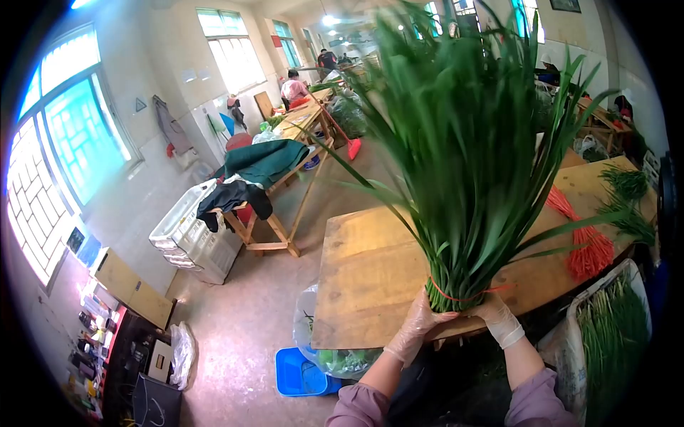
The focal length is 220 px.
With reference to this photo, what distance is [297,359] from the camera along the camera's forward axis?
2.902ft

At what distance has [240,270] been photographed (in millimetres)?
1528

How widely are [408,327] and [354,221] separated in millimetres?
395

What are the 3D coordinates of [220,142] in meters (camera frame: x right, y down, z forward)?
(-1.501, -0.804, 2.324)

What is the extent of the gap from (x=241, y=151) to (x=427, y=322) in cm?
134.3

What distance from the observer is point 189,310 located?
1329 mm

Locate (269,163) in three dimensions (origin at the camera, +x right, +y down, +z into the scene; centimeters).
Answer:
(-44.9, -27.0, 128.8)

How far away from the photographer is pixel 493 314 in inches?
12.48

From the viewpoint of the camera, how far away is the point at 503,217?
17.9 centimetres

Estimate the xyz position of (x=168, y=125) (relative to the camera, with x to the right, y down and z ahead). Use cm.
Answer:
(-187.6, -87.8, 168.2)

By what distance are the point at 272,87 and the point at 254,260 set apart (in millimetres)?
4112

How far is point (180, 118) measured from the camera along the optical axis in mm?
1900

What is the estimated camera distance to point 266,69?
4008 mm

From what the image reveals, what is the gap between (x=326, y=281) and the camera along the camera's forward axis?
1.900 feet

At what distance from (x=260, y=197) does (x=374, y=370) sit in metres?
0.980

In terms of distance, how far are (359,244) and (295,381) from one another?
77.4 centimetres

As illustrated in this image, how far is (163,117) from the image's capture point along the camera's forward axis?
1.620 metres
